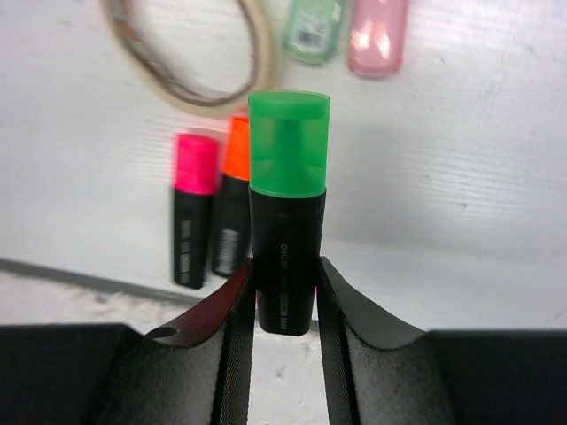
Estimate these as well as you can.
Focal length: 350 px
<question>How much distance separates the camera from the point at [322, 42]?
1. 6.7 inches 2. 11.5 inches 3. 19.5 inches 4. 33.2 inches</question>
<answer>1</answer>
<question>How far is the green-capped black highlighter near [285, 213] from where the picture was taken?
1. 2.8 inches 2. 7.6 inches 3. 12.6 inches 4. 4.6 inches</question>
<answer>4</answer>
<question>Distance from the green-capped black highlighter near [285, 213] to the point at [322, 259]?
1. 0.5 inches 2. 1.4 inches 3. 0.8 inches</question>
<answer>2</answer>
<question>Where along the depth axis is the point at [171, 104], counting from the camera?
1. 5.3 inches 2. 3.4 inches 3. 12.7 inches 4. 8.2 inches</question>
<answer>4</answer>
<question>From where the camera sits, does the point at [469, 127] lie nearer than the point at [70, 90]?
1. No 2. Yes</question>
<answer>2</answer>
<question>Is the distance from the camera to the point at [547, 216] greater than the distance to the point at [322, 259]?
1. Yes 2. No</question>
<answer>1</answer>
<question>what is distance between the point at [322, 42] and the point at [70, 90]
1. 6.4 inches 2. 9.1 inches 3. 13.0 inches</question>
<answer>1</answer>
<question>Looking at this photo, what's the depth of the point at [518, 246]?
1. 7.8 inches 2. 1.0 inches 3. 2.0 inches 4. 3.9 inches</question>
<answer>1</answer>
